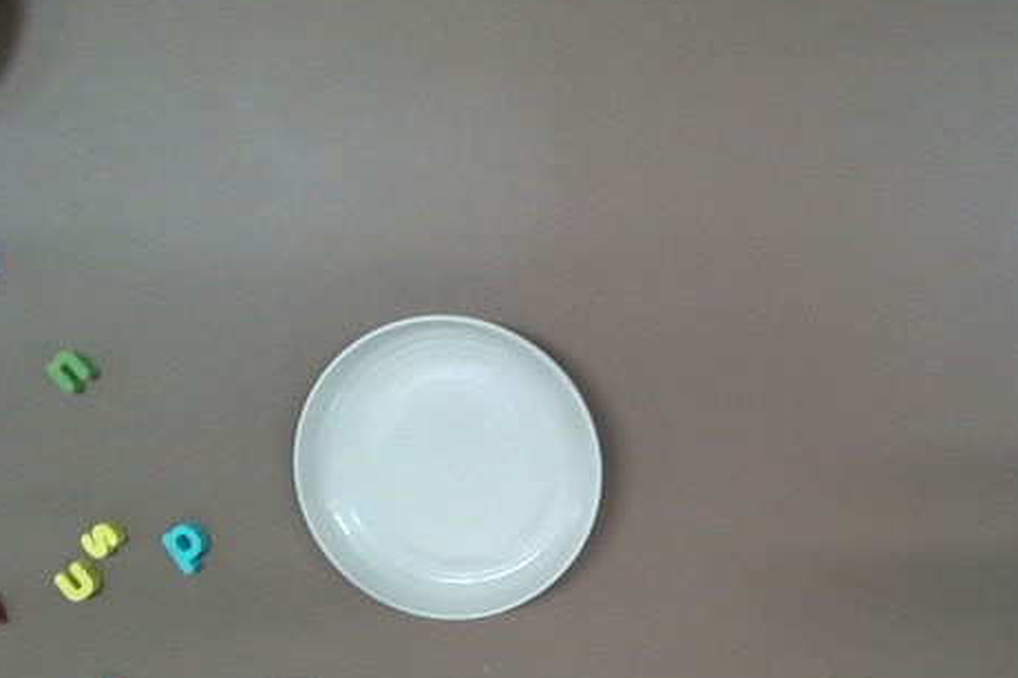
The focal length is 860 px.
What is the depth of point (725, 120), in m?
0.529
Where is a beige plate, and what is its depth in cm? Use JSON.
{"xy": [449, 467], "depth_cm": 56.4}
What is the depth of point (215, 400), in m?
0.571
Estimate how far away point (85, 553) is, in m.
0.592
